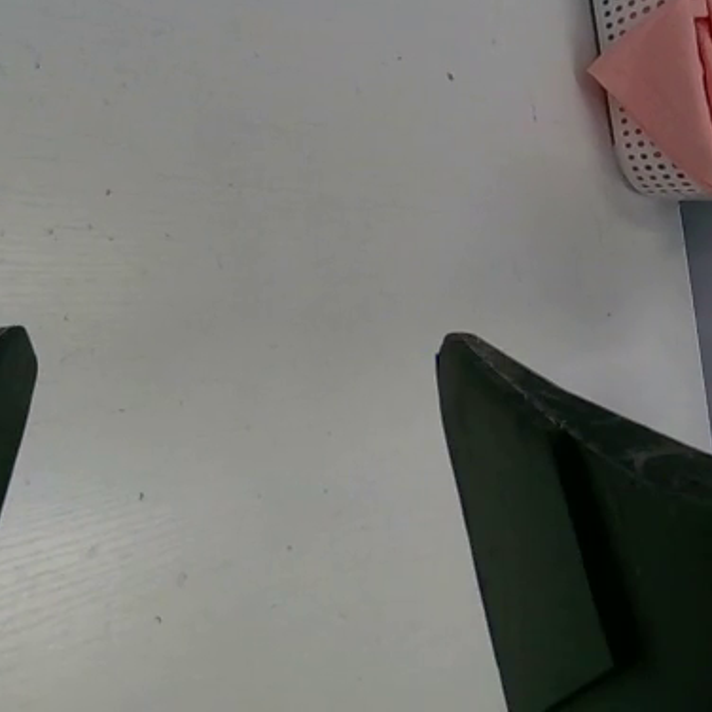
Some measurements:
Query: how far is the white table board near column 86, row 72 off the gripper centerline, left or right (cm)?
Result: left 7.5 centimeters
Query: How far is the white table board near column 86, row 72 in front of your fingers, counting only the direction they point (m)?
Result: 0.200 meters
